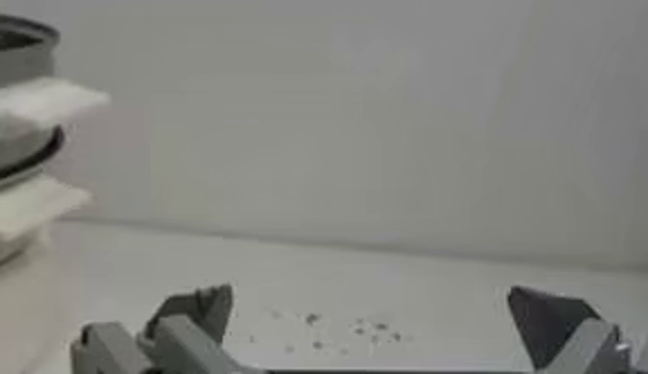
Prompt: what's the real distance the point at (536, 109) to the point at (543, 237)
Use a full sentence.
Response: The segment joining the point at (536, 109) and the point at (543, 237) has a length of 12.8 cm.

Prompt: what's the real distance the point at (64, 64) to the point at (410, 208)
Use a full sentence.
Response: The segment joining the point at (64, 64) and the point at (410, 208) has a length of 36.2 cm.

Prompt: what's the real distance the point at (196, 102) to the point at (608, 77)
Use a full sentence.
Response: The segment joining the point at (196, 102) and the point at (608, 77) has a length of 38.5 cm.

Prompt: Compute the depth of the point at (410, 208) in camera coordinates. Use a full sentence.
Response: The z-distance from the camera to the point at (410, 208) is 72.0 cm.

